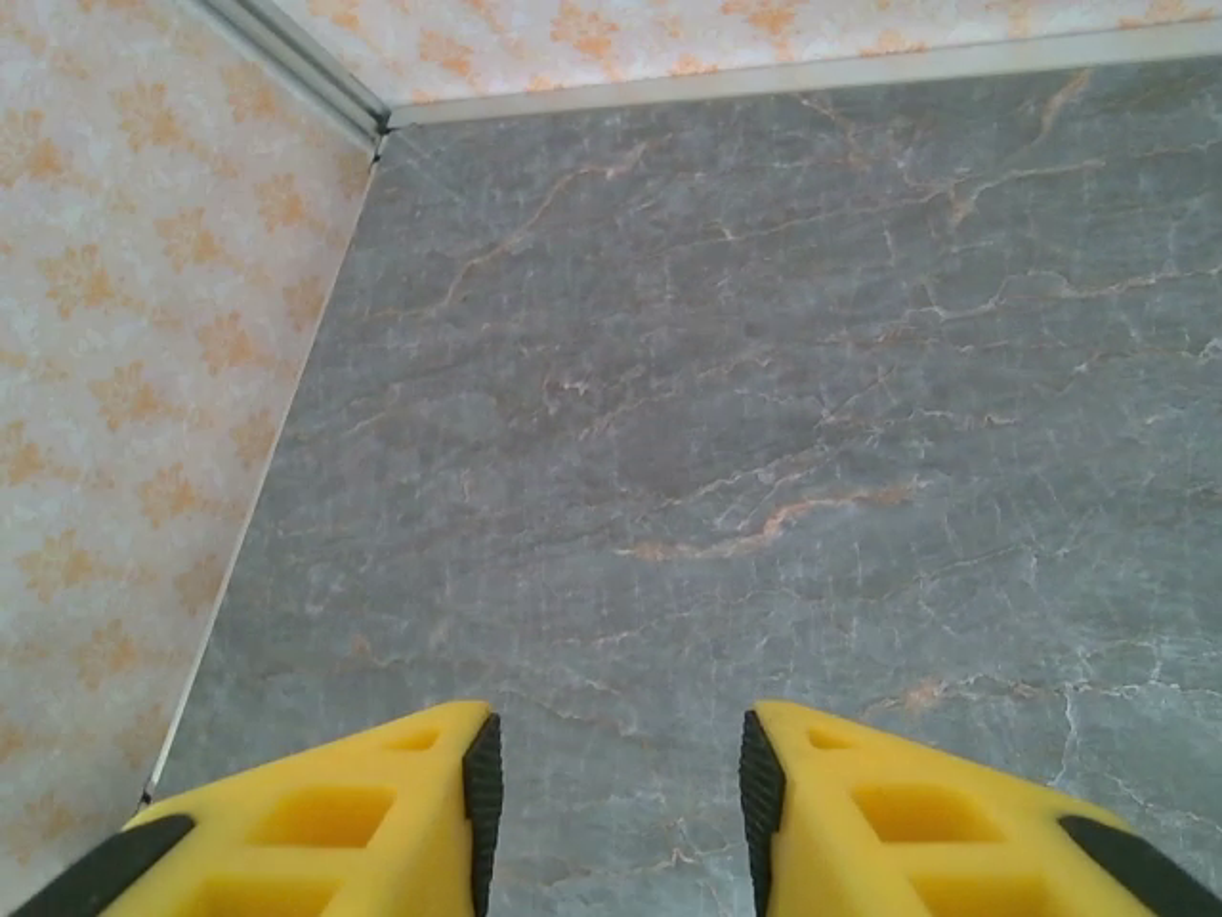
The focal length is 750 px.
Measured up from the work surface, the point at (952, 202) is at 0.000m.
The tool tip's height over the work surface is 0.309m.
